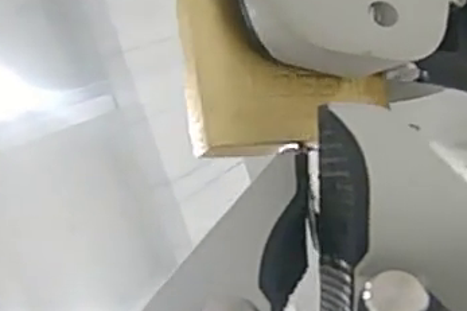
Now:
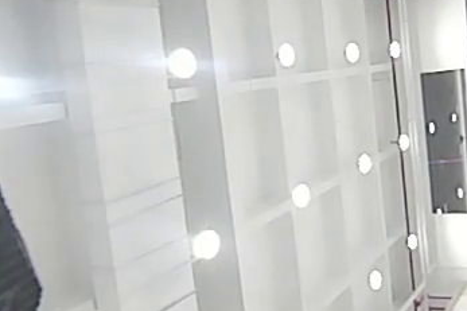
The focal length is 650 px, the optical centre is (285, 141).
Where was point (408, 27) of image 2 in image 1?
out of view
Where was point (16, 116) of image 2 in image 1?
[68, 116]
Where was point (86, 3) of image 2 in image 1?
out of view
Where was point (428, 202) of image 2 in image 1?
out of view
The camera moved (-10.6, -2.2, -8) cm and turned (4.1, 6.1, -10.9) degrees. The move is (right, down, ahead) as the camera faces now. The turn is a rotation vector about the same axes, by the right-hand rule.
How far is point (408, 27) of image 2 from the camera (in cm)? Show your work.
In image 1: out of view, so can't triangulate
Depth ≈ 668.0 cm
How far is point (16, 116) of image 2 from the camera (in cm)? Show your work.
In image 1: (68, 116)
Lens distortion: too large to triangulate
Depth ≈ 360.3 cm
